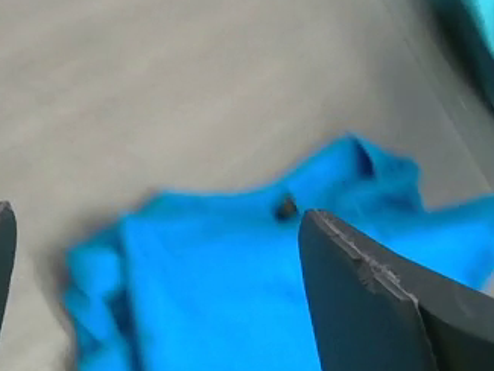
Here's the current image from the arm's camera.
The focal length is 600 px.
<question>What's the lateral misalignment of the cloth @ (199, 365) relative to the jaws?</question>
<answer>Right 1.3 centimeters.</answer>
